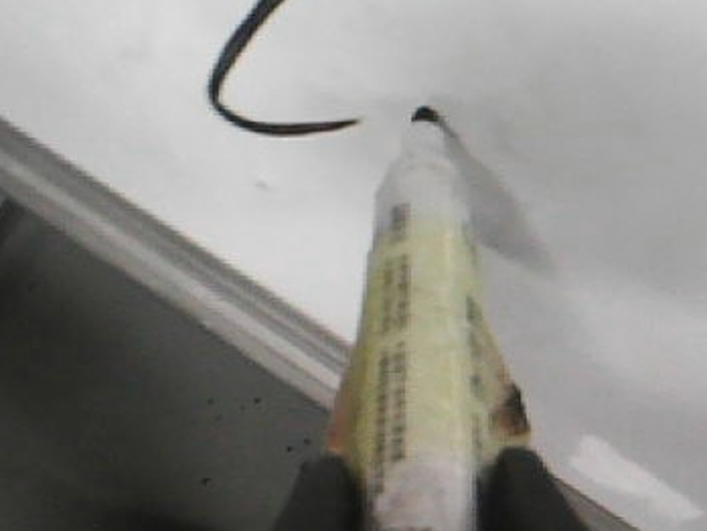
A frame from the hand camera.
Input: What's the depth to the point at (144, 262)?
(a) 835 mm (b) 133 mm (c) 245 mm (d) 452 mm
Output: (c)
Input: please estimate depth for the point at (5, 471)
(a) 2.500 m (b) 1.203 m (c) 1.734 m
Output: (b)
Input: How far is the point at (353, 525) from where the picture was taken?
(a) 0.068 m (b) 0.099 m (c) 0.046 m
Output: (b)
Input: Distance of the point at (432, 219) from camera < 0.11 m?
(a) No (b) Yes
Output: (a)
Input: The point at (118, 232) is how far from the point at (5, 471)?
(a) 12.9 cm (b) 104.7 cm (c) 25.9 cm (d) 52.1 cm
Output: (b)
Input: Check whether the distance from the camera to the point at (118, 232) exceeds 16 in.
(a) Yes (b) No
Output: (b)
